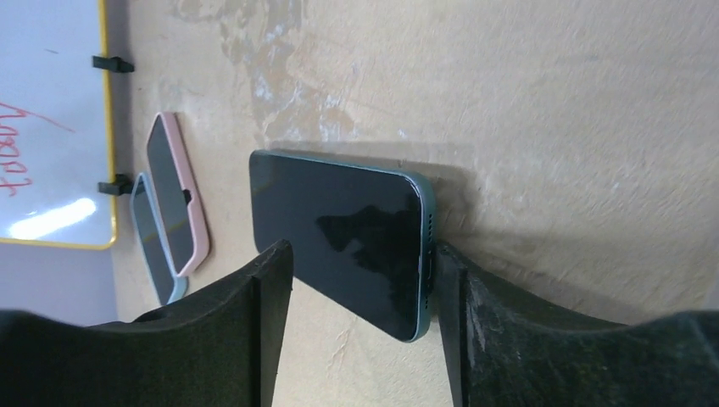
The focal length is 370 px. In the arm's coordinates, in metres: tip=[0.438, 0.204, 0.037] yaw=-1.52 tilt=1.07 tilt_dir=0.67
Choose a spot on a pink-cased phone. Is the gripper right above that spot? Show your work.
Pink-cased phone: at (186, 260)
Going straight down, the gripper lands at: (378, 244)
Error right in the picture ≈ -0.237 m
Error up in the picture ≈ -0.048 m
Picture right, in the arm's axes = (cos(yaw), sin(yaw)) = (cos(-1.52), sin(-1.52)) = (0.051, -0.999)
Picture up, in the arm's axes = (-sin(yaw), cos(yaw)) = (0.999, 0.051)
Move = error right * picture right + error up * picture up = -0.237 * (0.051, -0.999) + (-0.048) * (0.999, 0.051) = (-0.060, 0.234) m
Goal = tip + move = (0.438, 0.204) + (-0.060, 0.234) = (0.378, 0.438) m
Length of the move = sqrt((-0.060)^2 + 0.234^2) = 0.242 m
Lined up (within 0.02 m)? 0.242 >= 0.02, so no
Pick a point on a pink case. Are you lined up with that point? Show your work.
Pink case: at (201, 237)
Going straight down, the gripper lands at: (378, 244)
Error right in the picture ≈ -0.212 m
Error up in the picture ≈ -0.024 m
Picture right, in the arm's axes = (cos(yaw), sin(yaw)) = (cos(-1.52), sin(-1.52)) = (0.051, -0.999)
Picture up, in the arm's axes = (-sin(yaw), cos(yaw)) = (0.999, 0.051)
Move = error right * picture right + error up * picture up = -0.212 * (0.051, -0.999) + (-0.024) * (0.999, 0.051) = (-0.035, 0.211) m
Goal = tip + move = (0.438, 0.204) + (-0.035, 0.211) = (0.403, 0.415) m
Length of the move = sqrt((-0.035)^2 + 0.211^2) = 0.214 m
Lined up (within 0.02 m)? 0.214 >= 0.02, so no
